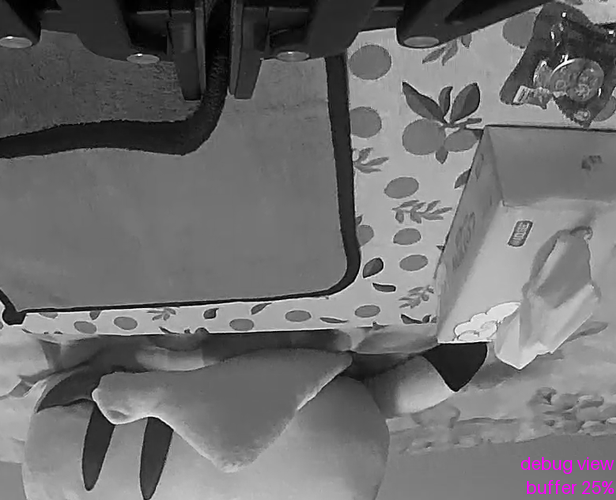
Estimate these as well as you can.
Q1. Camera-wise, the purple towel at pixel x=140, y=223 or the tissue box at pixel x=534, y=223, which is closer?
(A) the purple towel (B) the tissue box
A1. (B)

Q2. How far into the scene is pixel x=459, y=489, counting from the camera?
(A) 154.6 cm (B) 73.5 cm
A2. (A)

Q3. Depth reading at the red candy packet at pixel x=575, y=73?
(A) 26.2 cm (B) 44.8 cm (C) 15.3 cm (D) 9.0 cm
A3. (A)

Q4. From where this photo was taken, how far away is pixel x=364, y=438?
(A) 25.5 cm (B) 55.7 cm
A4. (B)

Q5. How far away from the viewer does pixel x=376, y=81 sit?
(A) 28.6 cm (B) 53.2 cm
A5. (A)

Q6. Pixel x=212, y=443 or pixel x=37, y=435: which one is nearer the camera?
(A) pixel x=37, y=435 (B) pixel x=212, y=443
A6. (B)

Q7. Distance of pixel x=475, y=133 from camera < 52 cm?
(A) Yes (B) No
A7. (A)

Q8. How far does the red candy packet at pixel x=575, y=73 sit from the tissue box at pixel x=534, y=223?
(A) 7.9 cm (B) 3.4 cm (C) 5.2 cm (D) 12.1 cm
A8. (A)

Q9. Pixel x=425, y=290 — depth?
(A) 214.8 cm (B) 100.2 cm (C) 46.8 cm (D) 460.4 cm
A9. (C)

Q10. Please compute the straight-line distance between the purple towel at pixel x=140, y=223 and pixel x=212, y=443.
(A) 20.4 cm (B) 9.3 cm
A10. (A)

